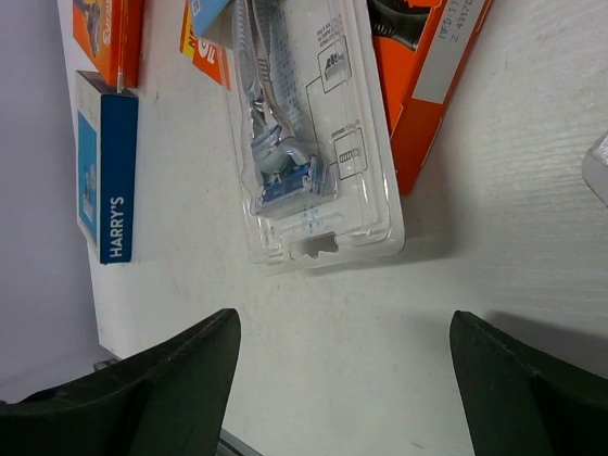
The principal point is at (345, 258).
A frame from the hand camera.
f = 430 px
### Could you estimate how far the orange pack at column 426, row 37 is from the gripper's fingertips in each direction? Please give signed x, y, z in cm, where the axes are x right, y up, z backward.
(2.8, 8.7, 1.8)

